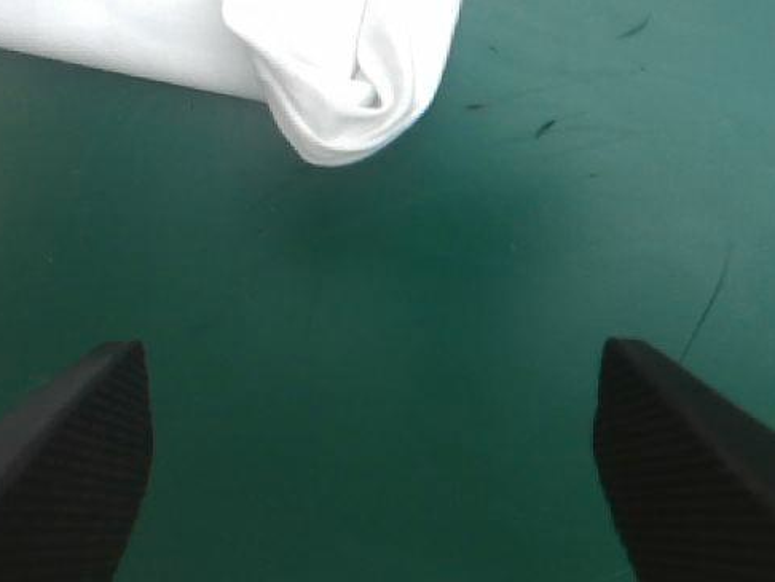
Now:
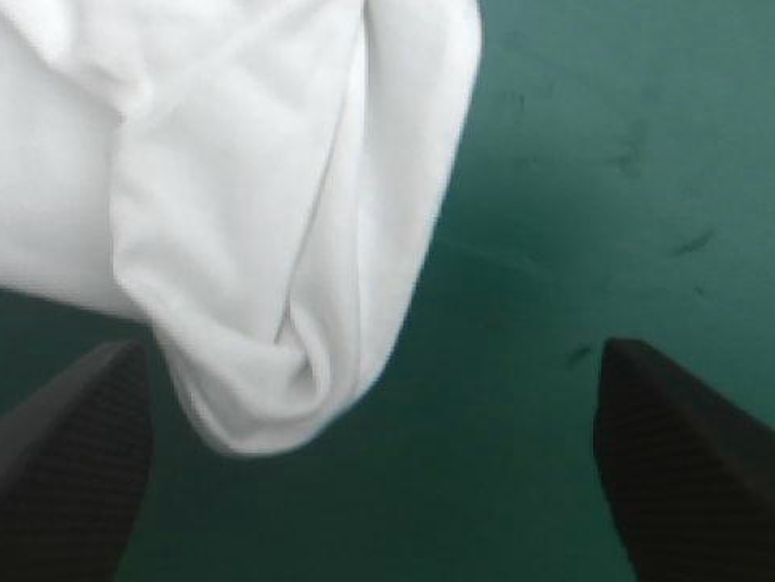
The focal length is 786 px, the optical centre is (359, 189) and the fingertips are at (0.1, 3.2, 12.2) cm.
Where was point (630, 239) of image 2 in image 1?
[584, 28]
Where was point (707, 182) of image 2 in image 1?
out of view
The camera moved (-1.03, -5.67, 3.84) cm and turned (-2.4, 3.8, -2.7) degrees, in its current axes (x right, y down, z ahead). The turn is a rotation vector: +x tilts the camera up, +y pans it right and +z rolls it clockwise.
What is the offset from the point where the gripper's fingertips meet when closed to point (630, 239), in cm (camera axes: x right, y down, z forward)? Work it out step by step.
Same point in image 1: (584, 28)
Lens distortion: small
Corrected for the turn = (584, 28) rotated by (2.4, -3.8, 2.7) degrees = (538, 6)
Parallax in y = 6 − 239 = -233 px
Pixels from centre = 6 − 189 = -183 px
Depth = (focal length × move down − pixels from centre × move ahead) ÷ parallax = (786 × (-5.67) − (-183) × 3.84) ÷ (-233) = (-4456.62 − (-702.72)) ÷ (-233) = -3753.9 ÷ (-233) = 16.1 cm
Right of the camera = (x − centre x) × depth ÷ focal length = (630 − 359) × 16.1 ÷ 786 = 5.6 cm
Down from the camera = (y − centre y) × depth ÷ focal length = (239 − 189) × 16.1 ÷ 786 = 1.0 cm
Offset = (right, down, depth) − fingertips = (5.6, 1.0, 16.1) − (0.1, 3.2, 12.2) = (5.5, -2.2, 3.9) cm
If I closed now, would that point be between the fingertips? no
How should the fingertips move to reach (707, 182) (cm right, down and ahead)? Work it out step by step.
Same point in image 1: out of view, so can't triangulate
Estimated depth ≈ 16.1 cm
Right of the camera = (x − centre x) × depth ÷ focal length = (707 − 359) × 16.1 ÷ 786 = 7.1 cm
Down from the camera = (y − centre y) × depth ÷ focal length = (182 − 189) × 16.1 ÷ 786 = -0.1 cm
Offset = (right, down, depth) − fingertips = (7.1, -0.1, 16.1) − (0.1, 3.2, 12.2) = (7.0, -3.3, 3.9) cm
If I closed now, would that point be between the fingertips? no
